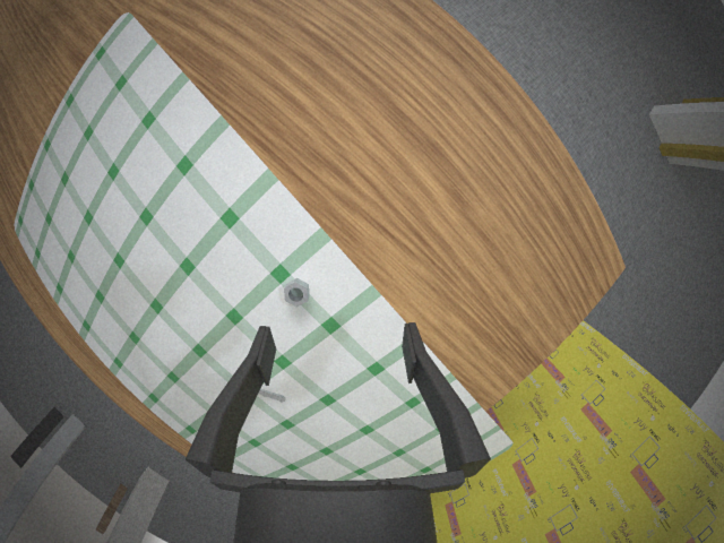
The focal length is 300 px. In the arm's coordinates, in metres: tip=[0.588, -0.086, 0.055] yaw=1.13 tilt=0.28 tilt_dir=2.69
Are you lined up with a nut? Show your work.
Nut: pixel (292, 296)
Where the gripper would land: (340, 298)
Error right in the picture ≈ -0.033 m
Error up in the picture ≈ 0.003 m
Picture right, in the arm's axes = (cos(yaw), sin(yaw)) = (cos(1.13), sin(1.13)) = (0.427, 0.904)
Picture up, in the arm's axes = (-sin(yaw), cos(yaw)) = (-0.904, 0.427)
Move = error right × picture right + error up × picture up = -0.033 × (0.427, 0.904) + 0.003 × (-0.904, 0.427) = (-0.017, -0.029) m
Target = tip + move = (0.588, -0.086) + (-0.017, -0.029) = (0.571, -0.115) m
Length of the move = √((-0.017)² + (-0.029)²) = 0.034 m
Lined up (within 0.02 m)? 0.034 ≥ 0.02, so no
